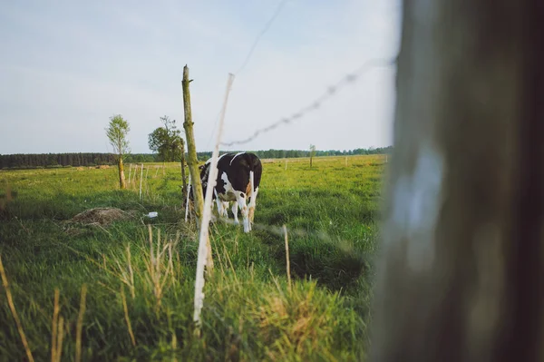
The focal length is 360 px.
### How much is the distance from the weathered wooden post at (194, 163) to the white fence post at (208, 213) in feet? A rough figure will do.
4

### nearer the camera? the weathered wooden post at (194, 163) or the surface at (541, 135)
surface at (541, 135)

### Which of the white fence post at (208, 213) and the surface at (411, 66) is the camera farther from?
white fence post at (208, 213)

